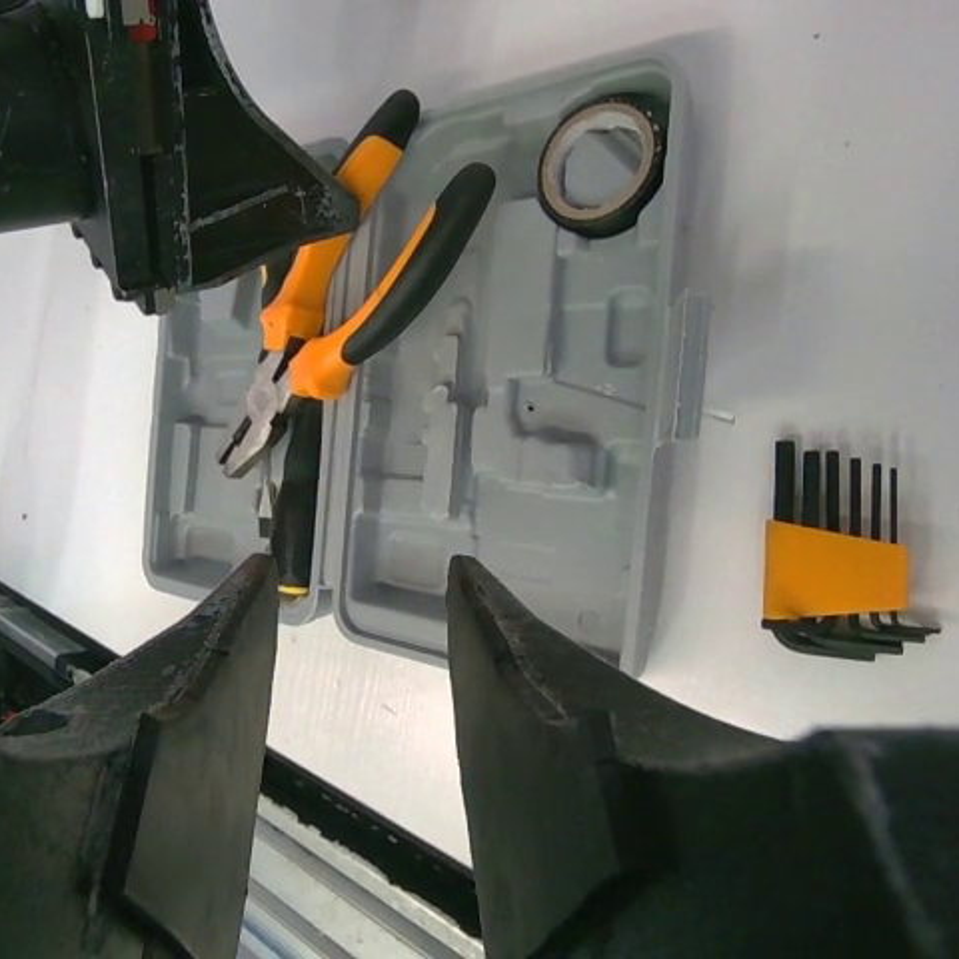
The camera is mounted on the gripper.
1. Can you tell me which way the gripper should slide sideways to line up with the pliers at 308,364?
left
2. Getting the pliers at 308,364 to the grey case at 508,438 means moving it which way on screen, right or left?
right
